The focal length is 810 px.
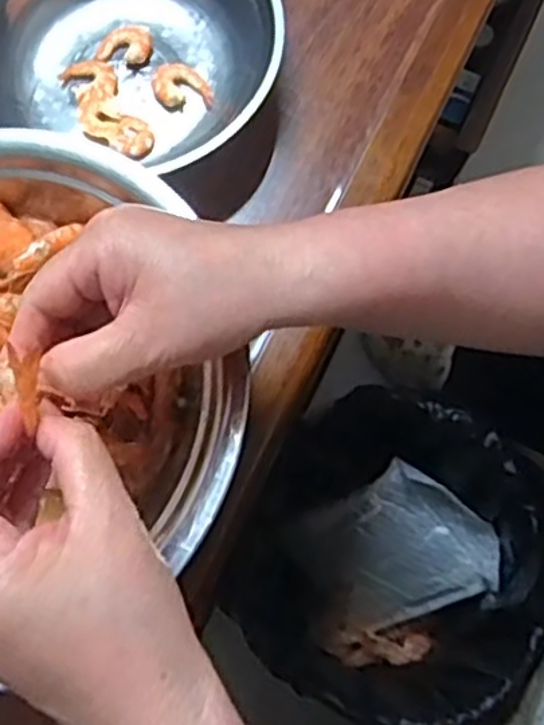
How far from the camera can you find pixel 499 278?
1.161 ft

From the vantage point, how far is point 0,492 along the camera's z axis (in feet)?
1.100

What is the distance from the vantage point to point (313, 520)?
80.9cm

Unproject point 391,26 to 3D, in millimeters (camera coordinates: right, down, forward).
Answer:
(82, -225, 518)

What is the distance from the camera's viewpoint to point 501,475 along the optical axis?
2.338 ft

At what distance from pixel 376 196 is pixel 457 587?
41.9cm

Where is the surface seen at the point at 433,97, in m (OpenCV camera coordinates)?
(0.104, -0.171, 0.508)

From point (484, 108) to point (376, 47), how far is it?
211mm

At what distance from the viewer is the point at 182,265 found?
0.314 m

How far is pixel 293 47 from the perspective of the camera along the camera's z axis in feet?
1.678

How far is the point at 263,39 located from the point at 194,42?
0.053 metres

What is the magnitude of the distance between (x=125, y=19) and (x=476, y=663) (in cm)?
54.3

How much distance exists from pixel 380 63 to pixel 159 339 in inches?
11.62

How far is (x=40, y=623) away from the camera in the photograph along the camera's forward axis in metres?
0.283

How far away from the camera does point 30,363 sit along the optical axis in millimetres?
308

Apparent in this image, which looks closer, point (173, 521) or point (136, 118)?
point (173, 521)

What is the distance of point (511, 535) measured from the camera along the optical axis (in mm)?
731

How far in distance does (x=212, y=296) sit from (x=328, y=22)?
0.296m

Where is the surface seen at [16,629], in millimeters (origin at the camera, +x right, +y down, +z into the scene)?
(-83, 81, 281)
